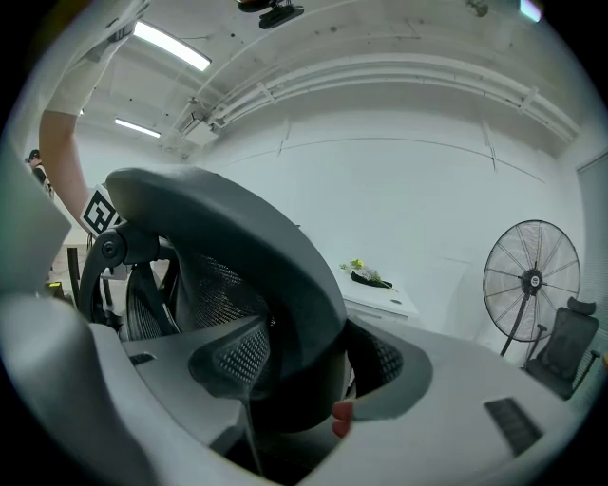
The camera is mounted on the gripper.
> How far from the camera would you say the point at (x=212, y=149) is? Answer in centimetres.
295.6 centimetres
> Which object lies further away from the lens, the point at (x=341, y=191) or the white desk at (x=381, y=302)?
the point at (x=341, y=191)
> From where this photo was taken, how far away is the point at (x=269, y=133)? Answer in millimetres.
2024 millimetres
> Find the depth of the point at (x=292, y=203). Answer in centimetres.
168.0 centimetres
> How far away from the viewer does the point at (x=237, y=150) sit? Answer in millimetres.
2364 millimetres
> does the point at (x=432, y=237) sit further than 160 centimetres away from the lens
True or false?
false
